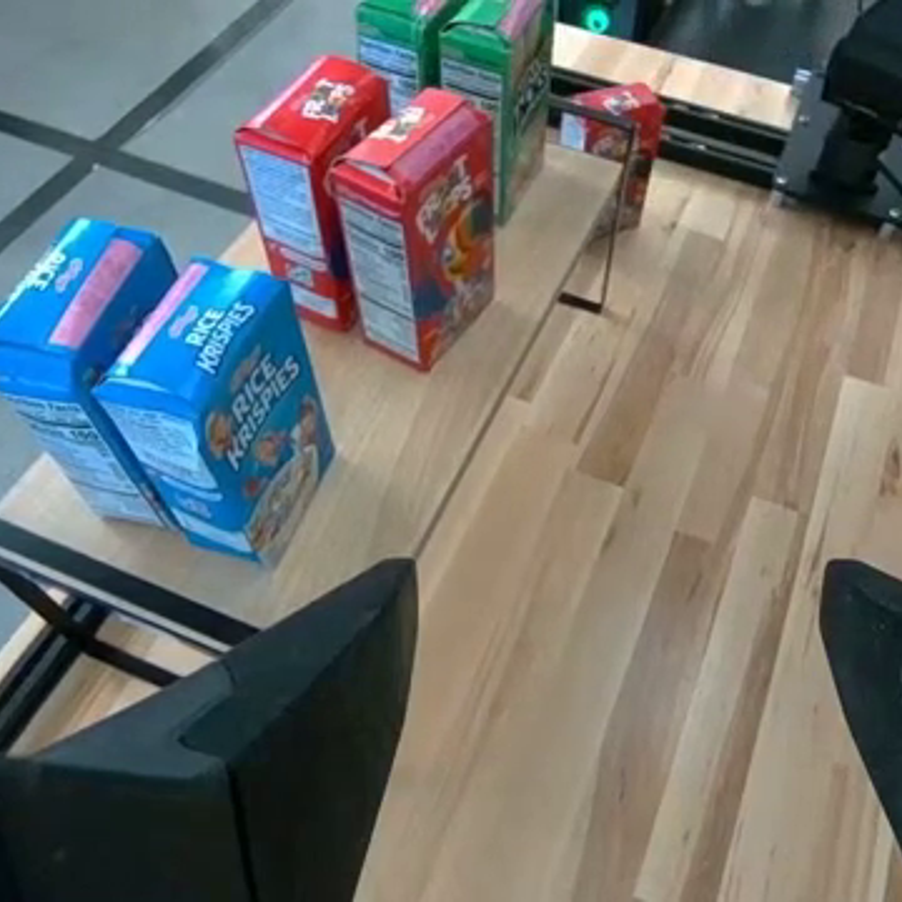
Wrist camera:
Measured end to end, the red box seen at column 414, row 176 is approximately 5.1 inches.
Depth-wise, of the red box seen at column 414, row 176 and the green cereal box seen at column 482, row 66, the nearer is the red box.
